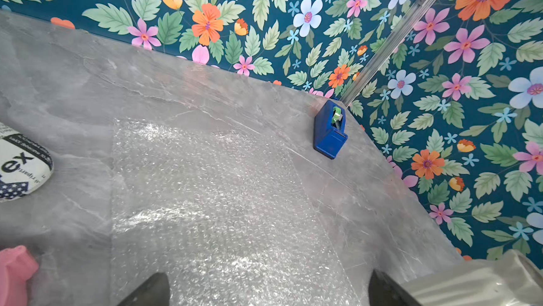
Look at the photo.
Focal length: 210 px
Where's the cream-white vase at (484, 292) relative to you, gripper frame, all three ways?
Right 23.3 centimetres, down 13.5 centimetres and forward 8.4 centimetres.
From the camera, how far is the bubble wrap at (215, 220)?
Approximately 28.2 centimetres.
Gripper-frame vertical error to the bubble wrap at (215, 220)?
Down 10.3 centimetres.
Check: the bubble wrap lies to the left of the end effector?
Yep.
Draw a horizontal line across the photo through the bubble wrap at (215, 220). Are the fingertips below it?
Yep.
